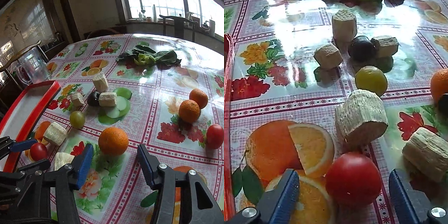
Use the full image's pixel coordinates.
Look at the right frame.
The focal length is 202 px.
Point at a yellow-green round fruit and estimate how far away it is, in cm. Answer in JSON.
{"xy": [370, 80], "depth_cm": 15.8}
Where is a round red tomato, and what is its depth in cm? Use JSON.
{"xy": [353, 178], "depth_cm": 10.5}
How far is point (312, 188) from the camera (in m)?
0.124
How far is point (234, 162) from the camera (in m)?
0.129
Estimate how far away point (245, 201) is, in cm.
11.4
